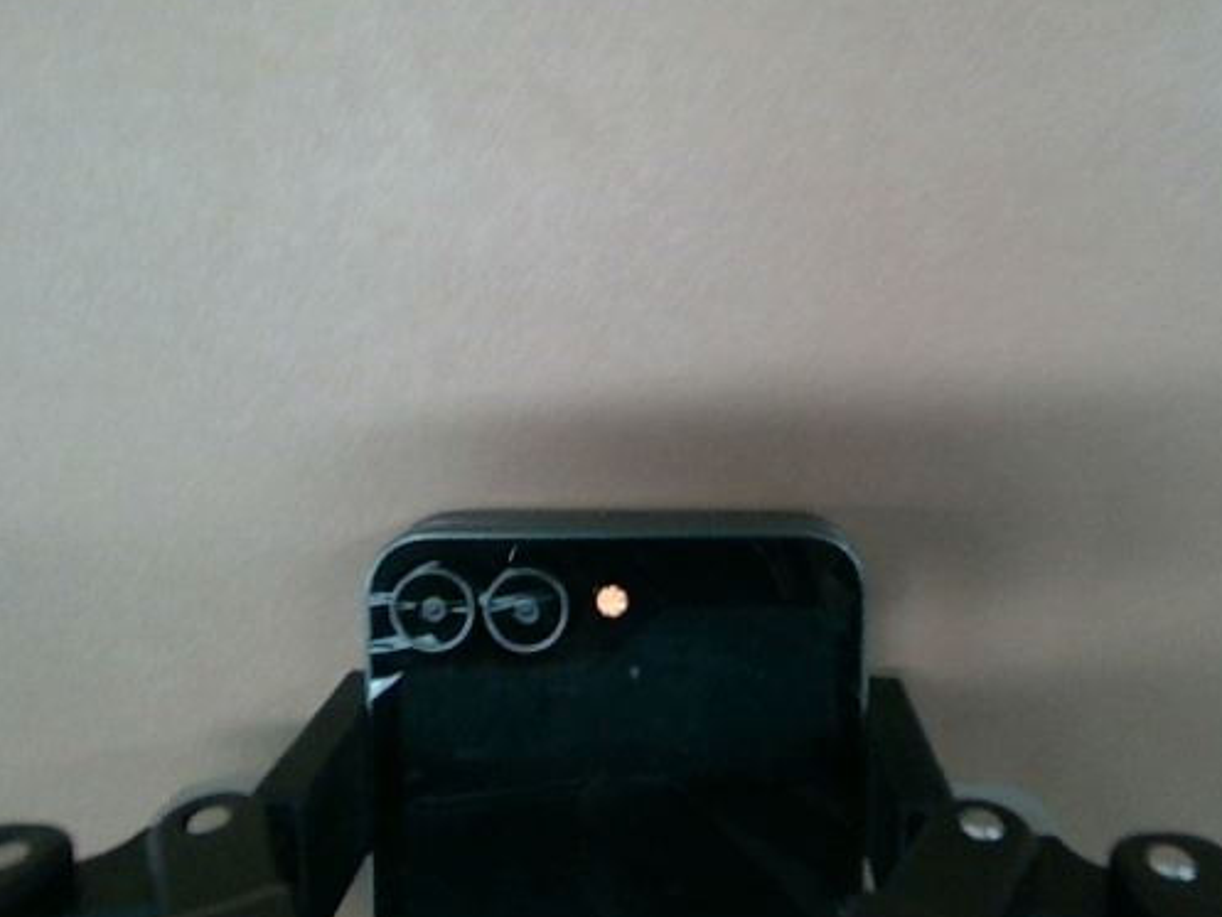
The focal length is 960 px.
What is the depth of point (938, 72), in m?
0.152
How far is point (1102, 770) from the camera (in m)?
0.157
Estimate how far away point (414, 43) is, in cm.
15.0
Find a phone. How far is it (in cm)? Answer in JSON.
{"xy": [615, 701], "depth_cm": 13.9}
